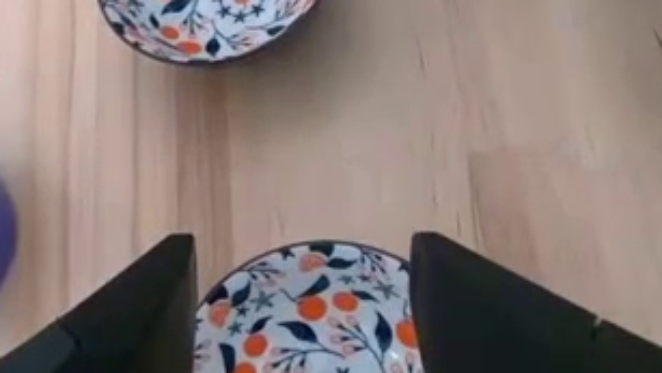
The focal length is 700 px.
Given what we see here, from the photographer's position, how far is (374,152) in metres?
0.328

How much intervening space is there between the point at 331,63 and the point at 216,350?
149mm

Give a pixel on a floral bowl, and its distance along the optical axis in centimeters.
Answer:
(320, 369), 29.6 centimeters

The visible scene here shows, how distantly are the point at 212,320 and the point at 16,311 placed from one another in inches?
5.22

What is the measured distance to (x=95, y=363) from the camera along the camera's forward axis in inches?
2.56

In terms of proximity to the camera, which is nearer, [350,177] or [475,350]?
[475,350]

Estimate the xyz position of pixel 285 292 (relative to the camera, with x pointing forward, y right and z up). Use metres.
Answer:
(0.282, -0.019, -0.042)

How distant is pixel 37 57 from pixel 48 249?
112 millimetres

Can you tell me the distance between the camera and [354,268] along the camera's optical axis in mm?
270

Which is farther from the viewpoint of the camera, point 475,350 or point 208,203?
point 208,203

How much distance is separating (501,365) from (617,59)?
273 millimetres

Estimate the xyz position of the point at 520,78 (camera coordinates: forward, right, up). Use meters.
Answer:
(0.325, 0.084, 0.049)

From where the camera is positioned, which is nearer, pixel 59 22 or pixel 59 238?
pixel 59 238

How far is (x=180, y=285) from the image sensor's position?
0.088 m

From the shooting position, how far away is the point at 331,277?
27.7 cm

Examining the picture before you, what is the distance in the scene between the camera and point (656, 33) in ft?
1.050

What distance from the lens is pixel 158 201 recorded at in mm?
340

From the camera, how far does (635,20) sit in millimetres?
323
